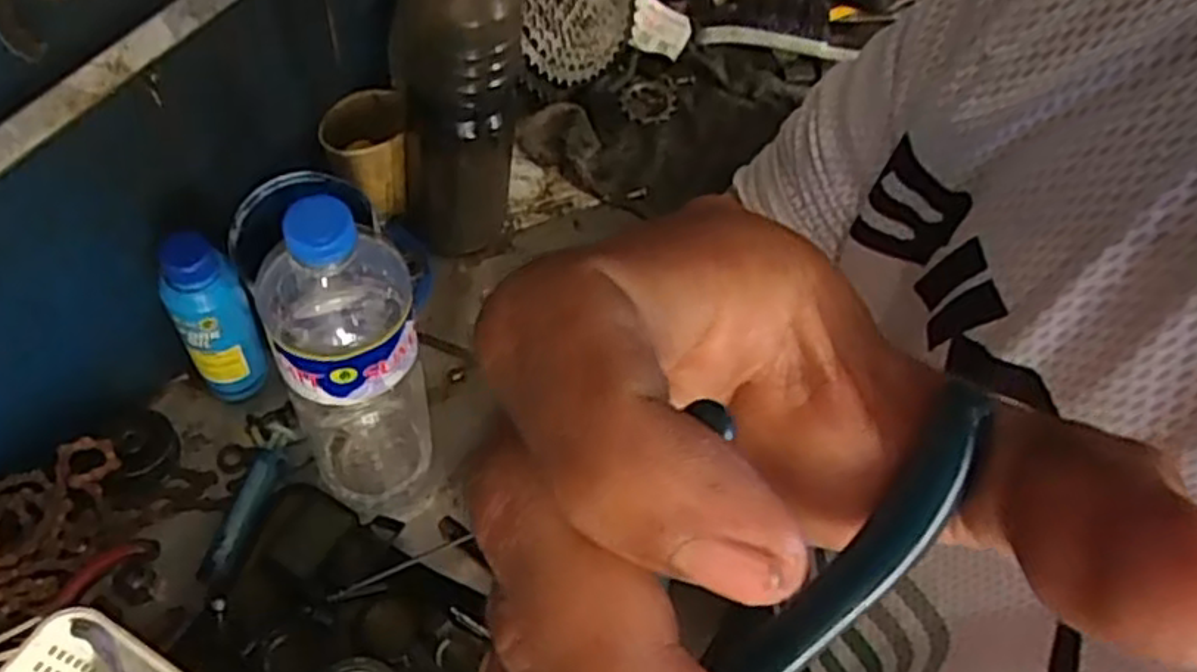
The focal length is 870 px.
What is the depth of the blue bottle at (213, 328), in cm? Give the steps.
Edges: (172, 233), (253, 396)
Actual span ~ 12.2 cm
Span in the image = sqrt((253 - 172)**2 + (396 - 233)**2) = 182 px
Distance from the camera = focal length * actual span / span in the image = 870 * 12.2 / 182 = 58.3 cm
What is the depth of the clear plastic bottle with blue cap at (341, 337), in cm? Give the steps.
Edges: (300, 198), (412, 514)
Actual span ~ 19.0 cm
Span in the image = sqrt((412 - 300)**2 + (514 - 198)**2) = 335 px
Distance from the camera = focal length * actual span / span in the image = 870 * 19.0 / 335 = 49.3 cm
